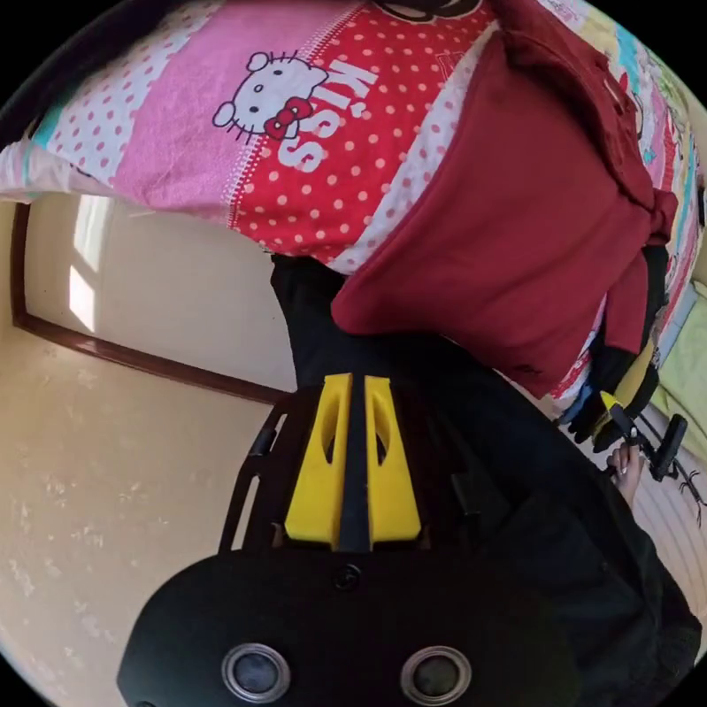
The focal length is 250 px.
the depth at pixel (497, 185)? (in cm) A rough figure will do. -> 18
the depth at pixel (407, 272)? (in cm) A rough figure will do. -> 23
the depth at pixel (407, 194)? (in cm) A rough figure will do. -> 18
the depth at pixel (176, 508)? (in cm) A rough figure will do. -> 46
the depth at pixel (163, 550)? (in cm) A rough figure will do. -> 35
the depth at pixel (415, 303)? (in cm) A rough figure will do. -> 26
